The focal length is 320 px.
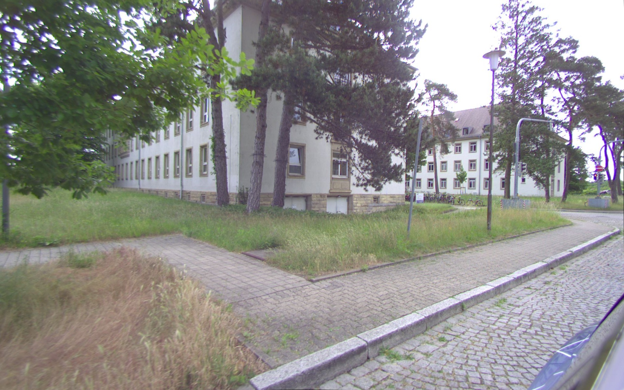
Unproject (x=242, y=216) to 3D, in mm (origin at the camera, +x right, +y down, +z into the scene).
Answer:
(-2484, 916, 12226)

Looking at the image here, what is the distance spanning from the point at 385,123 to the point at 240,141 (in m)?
8.17

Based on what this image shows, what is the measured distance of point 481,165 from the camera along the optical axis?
62113 millimetres

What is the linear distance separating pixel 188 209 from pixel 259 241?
8598mm

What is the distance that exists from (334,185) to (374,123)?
10287 millimetres

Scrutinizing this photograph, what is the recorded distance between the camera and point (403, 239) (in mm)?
6569

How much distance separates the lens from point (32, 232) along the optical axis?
7513 millimetres

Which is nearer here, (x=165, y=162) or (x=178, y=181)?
(x=178, y=181)

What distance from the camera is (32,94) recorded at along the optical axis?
2693 mm

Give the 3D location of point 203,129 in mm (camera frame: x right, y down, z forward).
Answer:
(-7341, -4210, 22699)

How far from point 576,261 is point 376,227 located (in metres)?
4.66

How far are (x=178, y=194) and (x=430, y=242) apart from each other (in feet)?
76.8

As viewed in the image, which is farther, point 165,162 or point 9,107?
point 165,162

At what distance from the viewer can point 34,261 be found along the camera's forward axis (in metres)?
5.83

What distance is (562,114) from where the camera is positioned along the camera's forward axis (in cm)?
3501

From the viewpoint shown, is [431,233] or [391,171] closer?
[431,233]

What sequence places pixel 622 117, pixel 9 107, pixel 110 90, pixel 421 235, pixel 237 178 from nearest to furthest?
pixel 9 107
pixel 110 90
pixel 421 235
pixel 237 178
pixel 622 117

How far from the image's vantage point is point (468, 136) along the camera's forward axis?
63.8 meters

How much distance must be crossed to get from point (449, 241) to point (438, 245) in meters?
0.62

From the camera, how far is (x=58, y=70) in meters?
2.59

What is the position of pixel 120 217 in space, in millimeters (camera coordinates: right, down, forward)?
(-6234, 852, 10709)

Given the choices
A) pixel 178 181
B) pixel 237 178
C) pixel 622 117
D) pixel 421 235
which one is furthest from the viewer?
pixel 622 117

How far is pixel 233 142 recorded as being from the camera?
19066 mm
